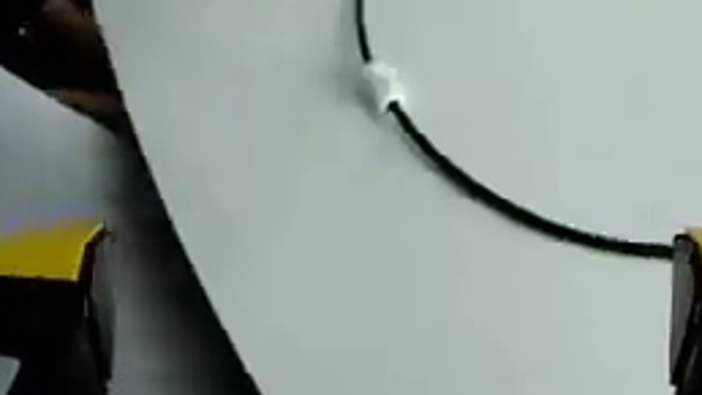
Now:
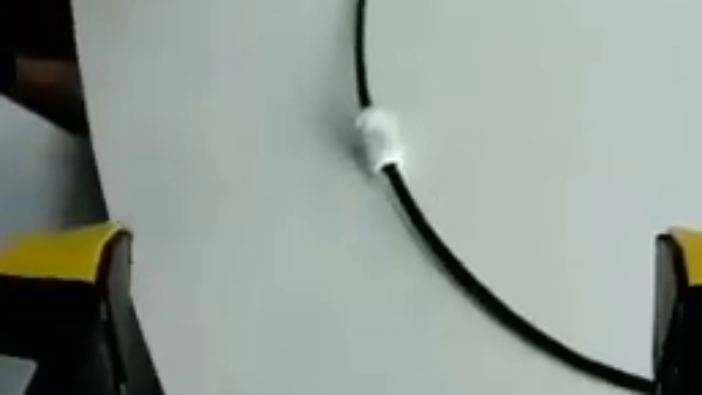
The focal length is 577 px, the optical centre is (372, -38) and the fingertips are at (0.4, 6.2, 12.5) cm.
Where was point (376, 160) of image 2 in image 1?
[381, 100]
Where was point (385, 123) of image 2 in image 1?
[385, 72]
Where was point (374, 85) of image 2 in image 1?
[375, 50]
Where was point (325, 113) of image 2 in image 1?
[335, 79]
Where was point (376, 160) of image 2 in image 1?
[381, 100]
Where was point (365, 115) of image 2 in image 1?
[369, 68]
